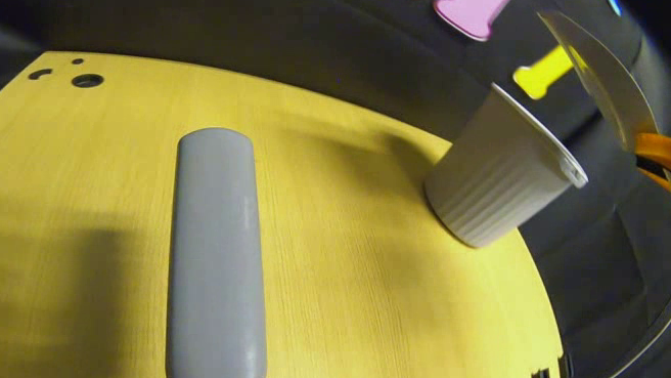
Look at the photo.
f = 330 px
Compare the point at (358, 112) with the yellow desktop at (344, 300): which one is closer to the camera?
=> The yellow desktop at (344, 300).
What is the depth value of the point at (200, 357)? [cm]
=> 8.7 cm.
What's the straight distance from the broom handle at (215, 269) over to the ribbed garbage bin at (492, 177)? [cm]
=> 50.3 cm.
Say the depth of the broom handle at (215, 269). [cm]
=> 10.6 cm.
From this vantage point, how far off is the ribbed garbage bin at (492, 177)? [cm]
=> 50.0 cm.
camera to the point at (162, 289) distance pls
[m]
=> 0.247 m.
